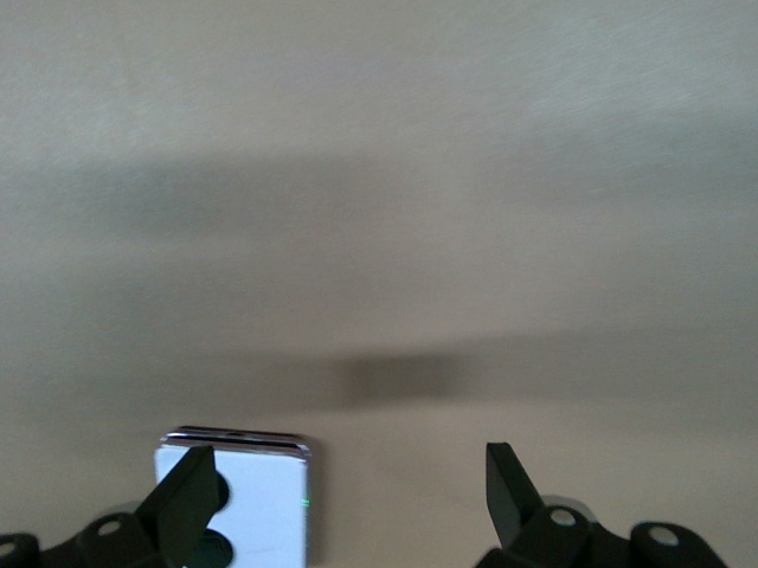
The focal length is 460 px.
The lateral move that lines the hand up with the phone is 2.0 in left.
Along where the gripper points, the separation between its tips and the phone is 2.2 in.
